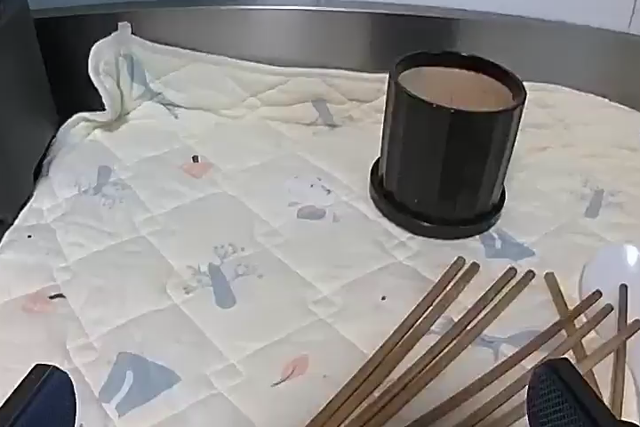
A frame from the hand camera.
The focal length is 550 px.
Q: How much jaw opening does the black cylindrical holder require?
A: 9.5 cm
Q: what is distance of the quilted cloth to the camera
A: 39.2 cm
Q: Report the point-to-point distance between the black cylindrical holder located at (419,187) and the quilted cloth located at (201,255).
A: 16.6 cm
